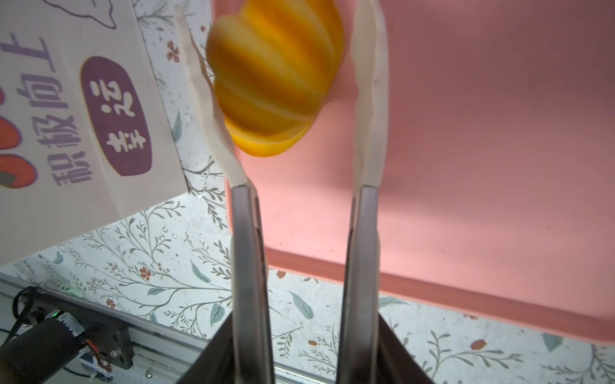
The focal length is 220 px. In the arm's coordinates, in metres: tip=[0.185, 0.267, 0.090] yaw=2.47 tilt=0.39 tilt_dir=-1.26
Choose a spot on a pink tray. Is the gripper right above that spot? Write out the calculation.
Pink tray: at (496, 219)
Going straight down, the gripper lands at: (334, 234)
Error right in the picture ≈ 0.096 m
Error up in the picture ≈ 0.022 m
Picture right, in the arm's axes = (cos(yaw), sin(yaw)) = (cos(2.47), sin(2.47)) = (-0.783, 0.622)
Picture up, in the arm's axes = (-sin(yaw), cos(yaw)) = (-0.622, -0.783)
Move = error right · picture right + error up · picture up = 0.096 · (-0.783, 0.622) + 0.022 · (-0.622, -0.783) = (-0.089, 0.042) m
New position = tip + move = (0.185, 0.267) + (-0.089, 0.042) = (0.096, 0.309) m
Distance to move = √((-0.089)² + 0.042²) = 0.098 m
Lined up (within 0.02 m)? 0.098 ≥ 0.02, so no
